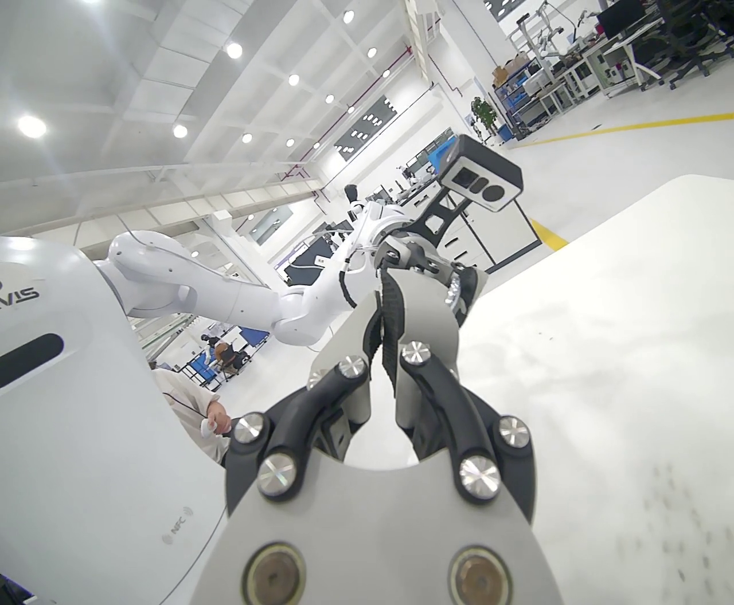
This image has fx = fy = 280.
In terms of distance from the camera, does the surface at [213, 220] exceed the surface at [180, 555]? Return a boolean. true
In terms of distance from the camera, does the surface at [645, 157] exceed the surface at [256, 145]? Return a boolean. false
In terms of distance from the camera, does the surface at [199, 67] exceed the surface at [289, 50]? Return a boolean. false
What's the depth to the surface at [467, 27]? 4.25 meters
